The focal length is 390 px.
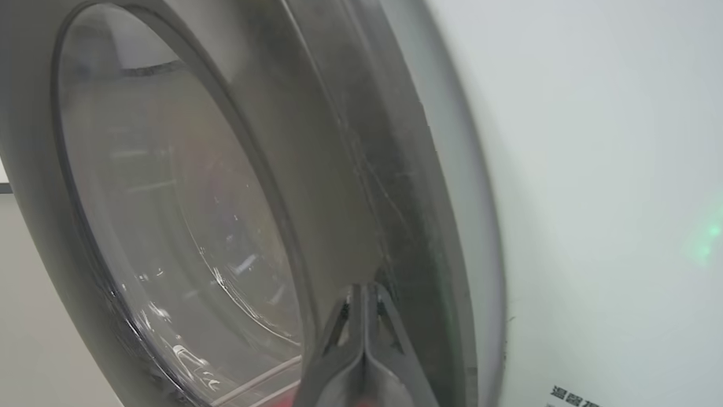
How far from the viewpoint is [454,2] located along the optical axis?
0.110 m

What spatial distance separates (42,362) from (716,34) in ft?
3.230

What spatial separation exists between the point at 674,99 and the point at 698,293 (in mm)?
52

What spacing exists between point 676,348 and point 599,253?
0.114 feet

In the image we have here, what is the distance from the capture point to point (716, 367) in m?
0.104

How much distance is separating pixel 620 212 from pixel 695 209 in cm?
1.6

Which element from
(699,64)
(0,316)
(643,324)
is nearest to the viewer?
(699,64)

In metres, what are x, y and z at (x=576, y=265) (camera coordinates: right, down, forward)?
(0.065, 0.019, 0.117)

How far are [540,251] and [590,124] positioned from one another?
4.0 cm

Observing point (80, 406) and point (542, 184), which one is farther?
point (80, 406)

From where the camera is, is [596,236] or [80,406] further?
[80,406]

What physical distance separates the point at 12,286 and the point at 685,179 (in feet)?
4.085

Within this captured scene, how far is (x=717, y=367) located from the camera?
0.104 m

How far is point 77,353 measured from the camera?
722mm

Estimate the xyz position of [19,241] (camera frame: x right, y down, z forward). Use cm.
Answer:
(-99.6, 10.8, 106.1)

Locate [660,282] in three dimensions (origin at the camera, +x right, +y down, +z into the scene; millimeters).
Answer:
(83, 22, 106)

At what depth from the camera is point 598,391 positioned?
0.410ft

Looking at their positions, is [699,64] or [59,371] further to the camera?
[59,371]

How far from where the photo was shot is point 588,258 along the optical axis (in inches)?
4.51

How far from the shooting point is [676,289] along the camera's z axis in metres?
0.104

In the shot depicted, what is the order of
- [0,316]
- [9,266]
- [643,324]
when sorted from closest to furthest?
[643,324] < [0,316] < [9,266]

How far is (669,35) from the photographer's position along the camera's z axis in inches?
3.56

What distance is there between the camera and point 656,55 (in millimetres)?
93
